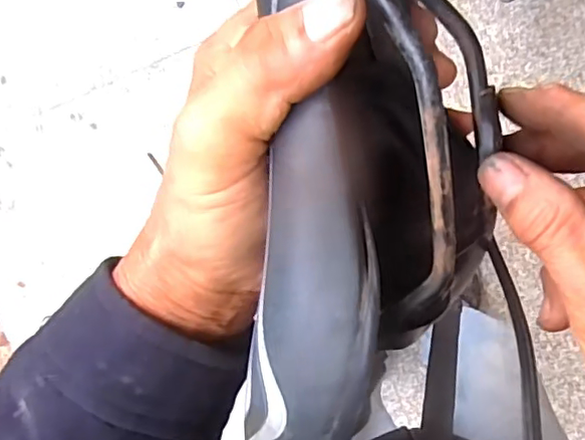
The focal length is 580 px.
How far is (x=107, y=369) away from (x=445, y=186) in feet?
0.435

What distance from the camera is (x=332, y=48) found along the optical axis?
0.493 ft

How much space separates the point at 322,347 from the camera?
160 millimetres

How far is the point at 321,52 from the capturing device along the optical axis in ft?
0.493

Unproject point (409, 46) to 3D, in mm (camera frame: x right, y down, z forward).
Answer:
(32, -45, 153)

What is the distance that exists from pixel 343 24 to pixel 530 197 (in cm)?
8.4

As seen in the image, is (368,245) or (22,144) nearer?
(368,245)

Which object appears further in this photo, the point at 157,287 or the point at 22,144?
the point at 22,144

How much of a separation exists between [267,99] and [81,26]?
1.249 metres

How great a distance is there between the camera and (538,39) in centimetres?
116.8

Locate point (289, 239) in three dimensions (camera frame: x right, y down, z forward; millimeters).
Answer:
(0, 6, 173)

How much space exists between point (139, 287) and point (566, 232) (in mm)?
145

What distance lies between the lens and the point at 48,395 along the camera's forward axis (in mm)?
215

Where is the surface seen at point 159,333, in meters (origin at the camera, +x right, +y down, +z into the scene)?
(-0.046, 0.041, 0.209)

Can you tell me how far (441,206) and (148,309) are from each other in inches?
4.30

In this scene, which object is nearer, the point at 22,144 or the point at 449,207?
the point at 449,207

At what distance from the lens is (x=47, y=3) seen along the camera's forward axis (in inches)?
49.16

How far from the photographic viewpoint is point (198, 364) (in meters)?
0.220

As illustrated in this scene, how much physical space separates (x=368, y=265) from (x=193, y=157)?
0.060 meters

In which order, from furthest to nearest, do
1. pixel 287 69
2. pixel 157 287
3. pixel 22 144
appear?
pixel 22 144, pixel 157 287, pixel 287 69

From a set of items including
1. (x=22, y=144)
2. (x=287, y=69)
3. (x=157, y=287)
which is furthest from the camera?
(x=22, y=144)

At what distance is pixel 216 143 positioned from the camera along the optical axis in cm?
16.9

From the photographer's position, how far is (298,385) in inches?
6.44
